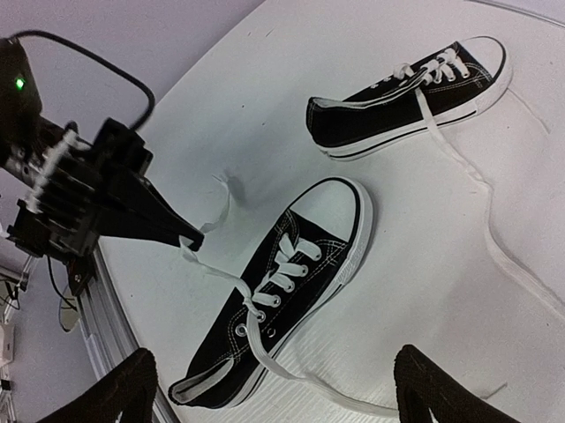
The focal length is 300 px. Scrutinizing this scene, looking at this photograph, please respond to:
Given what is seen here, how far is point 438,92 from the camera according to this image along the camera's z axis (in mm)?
261

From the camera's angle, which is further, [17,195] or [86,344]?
[17,195]

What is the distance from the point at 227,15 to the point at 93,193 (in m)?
0.656

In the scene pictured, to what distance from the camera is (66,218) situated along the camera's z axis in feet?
0.514

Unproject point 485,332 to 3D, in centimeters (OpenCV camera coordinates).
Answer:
(16.4, 9.4, 18.6)

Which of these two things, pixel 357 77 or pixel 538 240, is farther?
pixel 357 77

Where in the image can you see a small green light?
[18, 84]

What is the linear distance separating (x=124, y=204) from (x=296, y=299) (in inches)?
5.88

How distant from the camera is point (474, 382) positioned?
0.174m

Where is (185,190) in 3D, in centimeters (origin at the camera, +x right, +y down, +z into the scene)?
(-13.0, -3.1, 42.4)

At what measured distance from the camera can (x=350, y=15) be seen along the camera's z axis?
441mm

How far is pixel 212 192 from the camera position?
39.4 centimetres

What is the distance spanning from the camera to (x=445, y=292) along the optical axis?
8.52 inches

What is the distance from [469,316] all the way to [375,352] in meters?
0.082

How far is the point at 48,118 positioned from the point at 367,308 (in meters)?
0.667

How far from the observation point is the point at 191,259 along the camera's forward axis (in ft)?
0.769

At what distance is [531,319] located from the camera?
6.67 inches

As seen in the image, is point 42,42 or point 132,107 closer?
point 42,42
